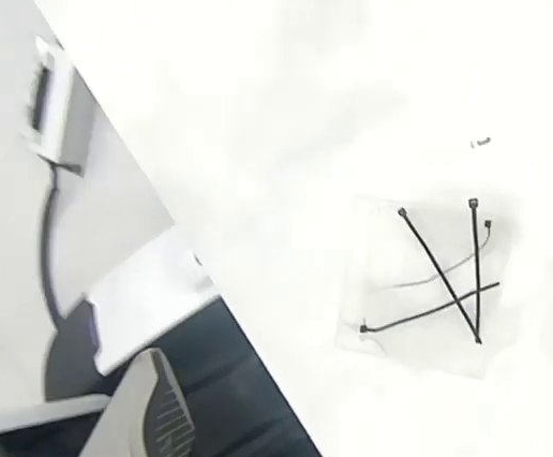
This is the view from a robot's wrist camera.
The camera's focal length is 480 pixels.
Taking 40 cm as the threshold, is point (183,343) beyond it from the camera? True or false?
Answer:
true
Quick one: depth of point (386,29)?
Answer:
30.6 cm
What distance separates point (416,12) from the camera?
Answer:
29.7 cm
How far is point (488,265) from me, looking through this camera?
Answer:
27.3 cm
